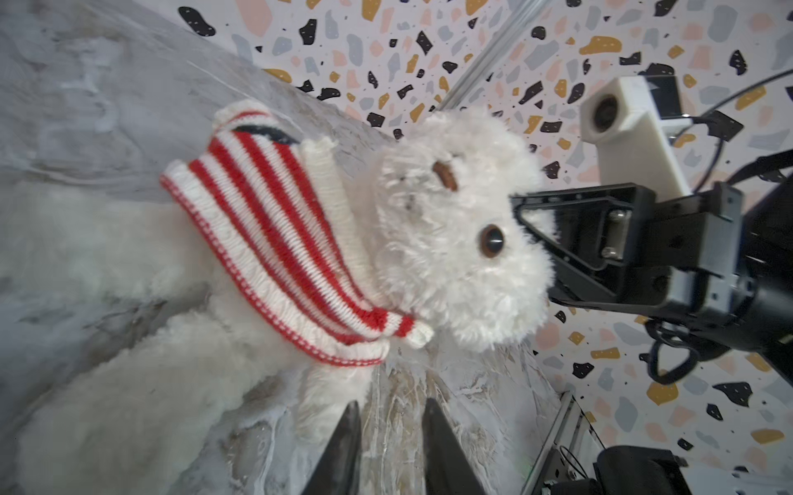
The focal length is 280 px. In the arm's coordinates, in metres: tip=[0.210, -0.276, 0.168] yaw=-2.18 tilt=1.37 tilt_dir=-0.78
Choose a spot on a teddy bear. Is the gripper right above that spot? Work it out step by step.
Teddy bear: pixel (337, 263)
Spot straight below the gripper: below the picture
Offset right in the picture: about -0.021 m
Offset up in the picture: about 0.076 m
Picture right, in the arm's axes = (cos(yaw), sin(yaw)) = (cos(-2.18), sin(-2.18)) = (-0.572, -0.820)
Picture up, in the arm's axes = (-sin(yaw), cos(yaw)) = (0.820, -0.572)
Move = offset right * picture right + offset up * picture up = -0.021 * (-0.572, -0.820) + 0.076 * (0.820, -0.572) = (0.074, -0.026) m
New position = tip + move = (0.210, -0.276) + (0.074, -0.026) = (0.284, -0.302) m
Length of the move = sqrt(0.074^2 + (-0.026)^2) = 0.078 m
Lined up (within 0.02 m)? 0.078 >= 0.02, so no
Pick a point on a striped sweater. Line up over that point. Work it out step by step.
Striped sweater: pixel (260, 193)
Spot straight below the gripper: below the picture
Offset right in the picture: about -0.069 m
Offset up in the picture: about 0.098 m
Picture right, in the arm's axes = (cos(yaw), sin(yaw)) = (cos(-2.18), sin(-2.18)) = (-0.572, -0.820)
Picture up, in the arm's axes = (-sin(yaw), cos(yaw)) = (0.820, -0.572)
Move = offset right * picture right + offset up * picture up = -0.069 * (-0.572, -0.820) + 0.098 * (0.820, -0.572) = (0.120, 0.001) m
New position = tip + move = (0.210, -0.276) + (0.120, 0.001) = (0.330, -0.275) m
Length of the move = sqrt(0.120^2 + 0.001^2) = 0.120 m
Lined up before moving (within 0.02 m)? 0.120 >= 0.02, so no
